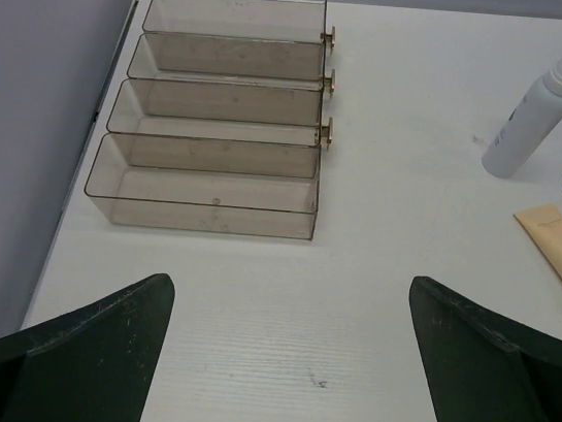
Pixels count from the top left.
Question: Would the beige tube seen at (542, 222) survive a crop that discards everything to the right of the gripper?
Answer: No.

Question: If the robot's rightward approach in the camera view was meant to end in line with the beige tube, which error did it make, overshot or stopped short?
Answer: Stopped short.

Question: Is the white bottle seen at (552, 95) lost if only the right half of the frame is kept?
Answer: No.

